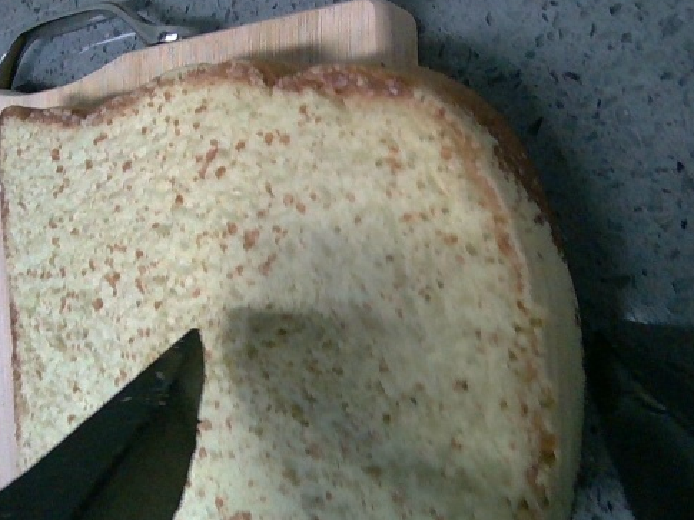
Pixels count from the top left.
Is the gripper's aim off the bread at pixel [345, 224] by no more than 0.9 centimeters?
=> No
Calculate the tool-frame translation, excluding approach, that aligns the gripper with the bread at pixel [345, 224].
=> Left: 0.7 centimeters; up: 2.1 centimeters
